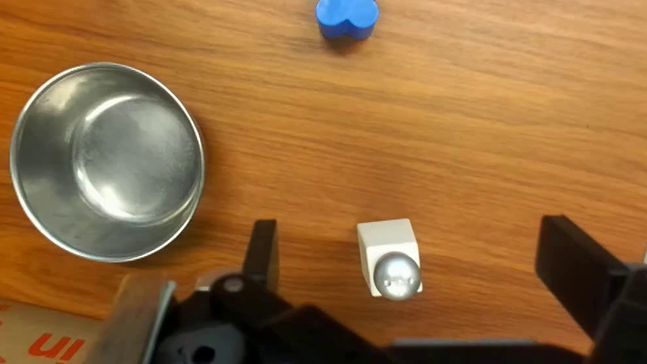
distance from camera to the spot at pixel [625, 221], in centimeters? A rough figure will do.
Roughly 32 centimeters
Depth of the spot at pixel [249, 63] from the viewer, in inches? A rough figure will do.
Roughly 13 inches
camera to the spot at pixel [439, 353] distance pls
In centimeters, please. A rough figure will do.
Roughly 10 centimeters
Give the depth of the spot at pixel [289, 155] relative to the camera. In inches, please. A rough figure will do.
Roughly 13 inches
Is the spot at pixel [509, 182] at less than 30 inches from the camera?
Yes
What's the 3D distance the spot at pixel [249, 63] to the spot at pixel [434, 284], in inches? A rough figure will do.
Roughly 8 inches
